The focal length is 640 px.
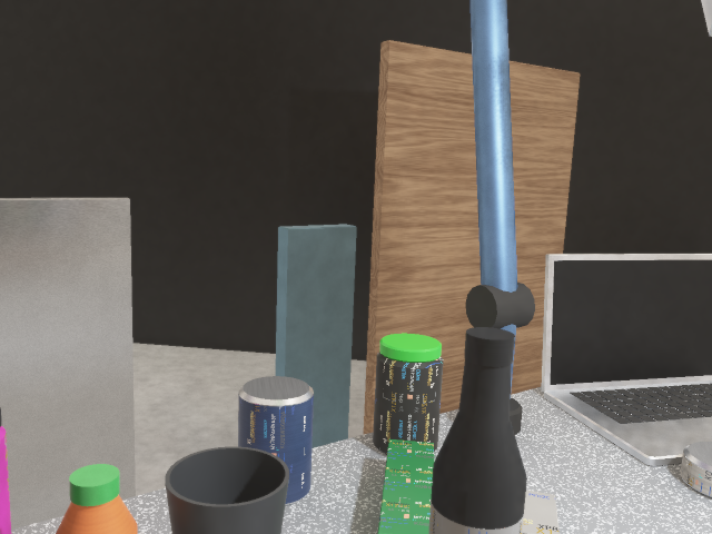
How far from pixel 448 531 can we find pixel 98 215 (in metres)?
1.573

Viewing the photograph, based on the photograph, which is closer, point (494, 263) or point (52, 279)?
point (494, 263)

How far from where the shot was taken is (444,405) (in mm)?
1973

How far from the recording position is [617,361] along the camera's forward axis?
976 millimetres

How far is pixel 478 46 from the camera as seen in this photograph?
786 millimetres

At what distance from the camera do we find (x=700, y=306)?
1011 millimetres

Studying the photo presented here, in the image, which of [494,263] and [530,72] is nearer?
[494,263]

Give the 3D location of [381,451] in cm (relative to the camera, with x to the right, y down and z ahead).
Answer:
(2.9, 21.3, 74.4)

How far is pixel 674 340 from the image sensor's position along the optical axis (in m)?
1.003

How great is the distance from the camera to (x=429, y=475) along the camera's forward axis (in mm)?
619

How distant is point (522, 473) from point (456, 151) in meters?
1.509

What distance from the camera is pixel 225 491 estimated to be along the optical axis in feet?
1.599

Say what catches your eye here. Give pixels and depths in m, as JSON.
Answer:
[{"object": "jar", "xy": [407, 389], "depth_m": 0.713}, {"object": "bottle", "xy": [481, 447], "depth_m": 0.398}, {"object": "laptop", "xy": [654, 356], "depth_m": 0.994}]

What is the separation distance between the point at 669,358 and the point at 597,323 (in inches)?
5.59

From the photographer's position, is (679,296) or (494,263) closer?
(494,263)

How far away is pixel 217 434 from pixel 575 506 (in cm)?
214.5

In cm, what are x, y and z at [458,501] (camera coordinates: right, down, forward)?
(6.4, 14.5, 39.9)

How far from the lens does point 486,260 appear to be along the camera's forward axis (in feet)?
2.601
